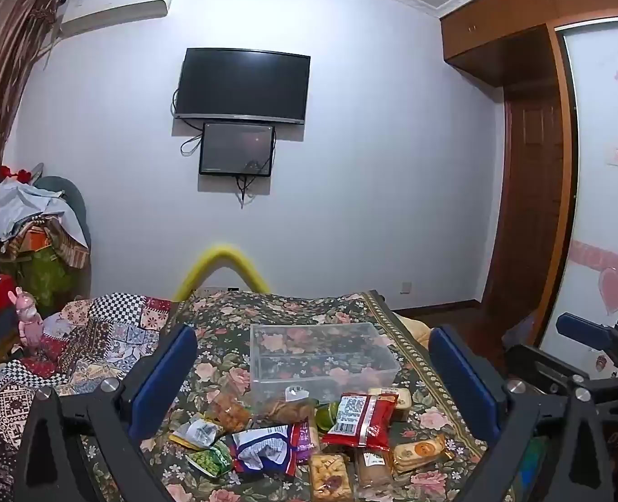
> Is the camera closer to the patchwork quilt seen at (100, 343) than to the long red packet seen at (361, 420)?
(A) No
(B) Yes
A
> Is the camera closer to the green packet seen at (211, 461) than to the yellow foam arch seen at (222, 271)?
(A) No
(B) Yes
B
> Is the camera closer to the surface at (383, 242) than to the surface at (228, 349)?
(A) No
(B) Yes
A
